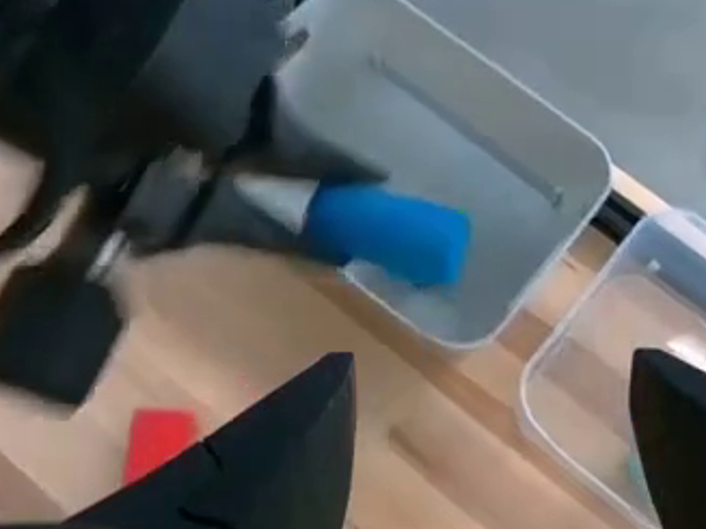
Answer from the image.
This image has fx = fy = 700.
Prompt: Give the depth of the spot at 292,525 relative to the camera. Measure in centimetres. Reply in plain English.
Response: The distance from the camera to the spot at 292,525 is 7.6 centimetres.

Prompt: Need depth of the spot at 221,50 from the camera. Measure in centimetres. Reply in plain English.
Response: From the viewpoint of this photo, the spot at 221,50 is 19.6 centimetres away.

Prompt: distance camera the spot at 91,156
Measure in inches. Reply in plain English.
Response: The estimated depth of the spot at 91,156 from the camera is 8.1 inches.

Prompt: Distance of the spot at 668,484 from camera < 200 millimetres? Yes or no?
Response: yes

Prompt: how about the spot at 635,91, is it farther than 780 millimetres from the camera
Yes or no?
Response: yes

